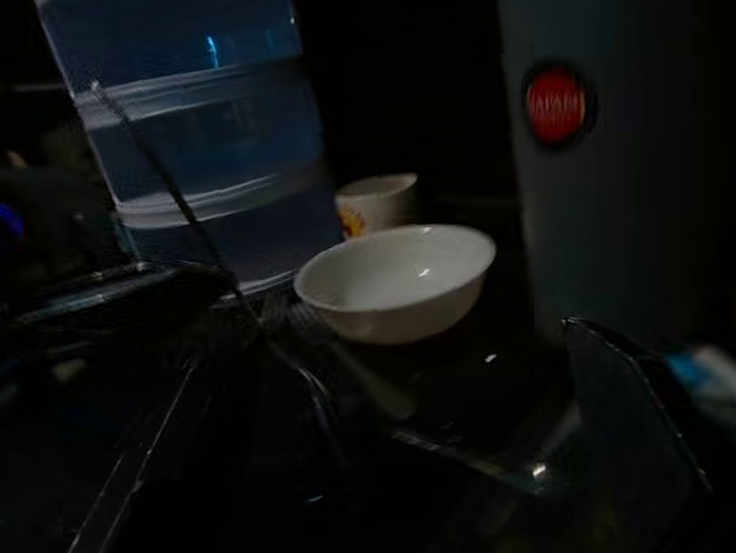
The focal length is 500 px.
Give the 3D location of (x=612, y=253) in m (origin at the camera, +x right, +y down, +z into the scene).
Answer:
(0.128, -0.012, 0.256)

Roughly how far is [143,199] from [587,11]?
1.246 ft

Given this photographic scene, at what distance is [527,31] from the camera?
24.2cm

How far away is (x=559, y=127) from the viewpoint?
246 mm

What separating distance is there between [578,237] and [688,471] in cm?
21.6

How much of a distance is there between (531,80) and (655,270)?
117 mm

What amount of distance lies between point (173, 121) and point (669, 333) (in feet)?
1.316

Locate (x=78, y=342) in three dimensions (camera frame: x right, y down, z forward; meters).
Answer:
(-0.091, 0.021, 0.158)

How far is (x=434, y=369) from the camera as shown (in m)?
0.339

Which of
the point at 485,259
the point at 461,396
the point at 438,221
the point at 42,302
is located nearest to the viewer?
the point at 42,302

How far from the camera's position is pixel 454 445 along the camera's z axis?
268 mm

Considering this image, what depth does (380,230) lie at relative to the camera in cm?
48.4

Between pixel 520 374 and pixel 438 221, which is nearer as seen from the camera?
pixel 520 374

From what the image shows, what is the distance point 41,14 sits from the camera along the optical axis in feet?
1.386

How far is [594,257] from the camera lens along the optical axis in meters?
0.263

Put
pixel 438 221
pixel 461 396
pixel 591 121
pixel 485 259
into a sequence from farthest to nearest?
pixel 438 221
pixel 485 259
pixel 461 396
pixel 591 121

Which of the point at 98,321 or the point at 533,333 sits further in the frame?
the point at 533,333

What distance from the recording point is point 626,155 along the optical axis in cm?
23.2

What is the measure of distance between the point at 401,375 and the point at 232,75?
0.968 ft

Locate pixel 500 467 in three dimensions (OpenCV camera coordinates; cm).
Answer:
(6.7, 9.6, 25.1)

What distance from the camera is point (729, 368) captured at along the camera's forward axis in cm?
27.3

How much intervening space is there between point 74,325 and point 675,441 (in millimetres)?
161

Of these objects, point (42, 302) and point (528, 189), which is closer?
point (42, 302)
